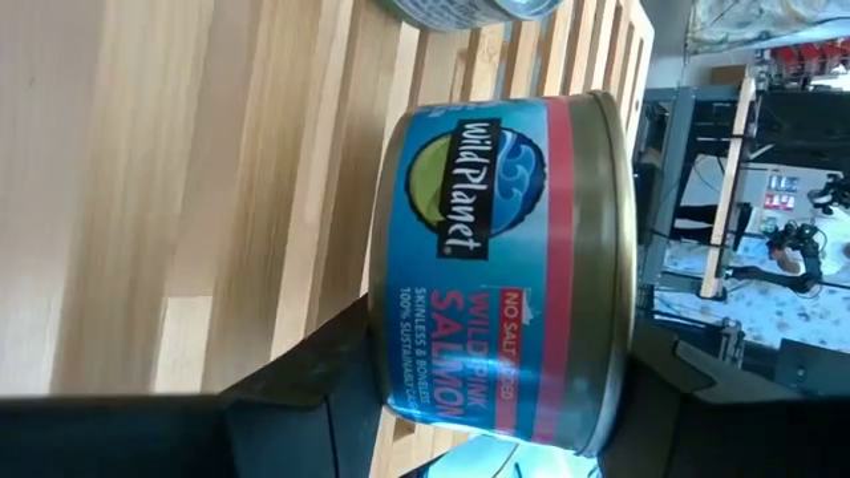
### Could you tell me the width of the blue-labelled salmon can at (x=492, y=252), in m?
Approximately 0.044 m.

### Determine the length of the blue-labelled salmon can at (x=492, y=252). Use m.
Approximately 0.063 m.

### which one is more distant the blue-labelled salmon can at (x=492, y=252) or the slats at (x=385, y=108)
The slats is further away.

